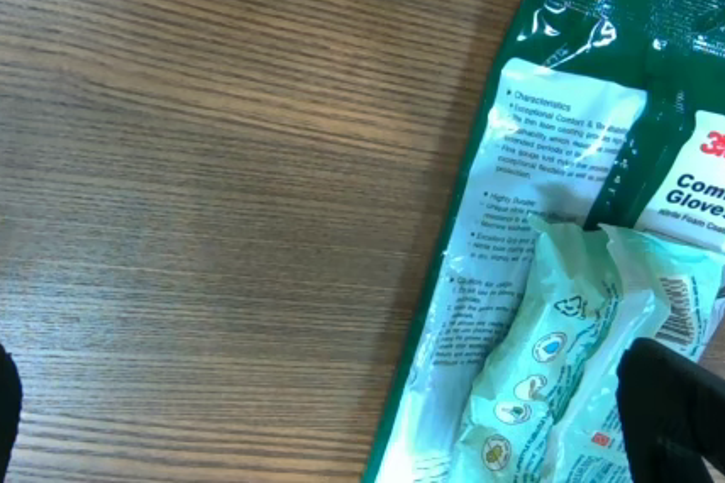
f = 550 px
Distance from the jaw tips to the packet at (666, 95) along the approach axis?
0.110 m
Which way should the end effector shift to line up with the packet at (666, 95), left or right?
Right
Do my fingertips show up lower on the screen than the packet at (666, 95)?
Yes
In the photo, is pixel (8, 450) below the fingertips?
Yes
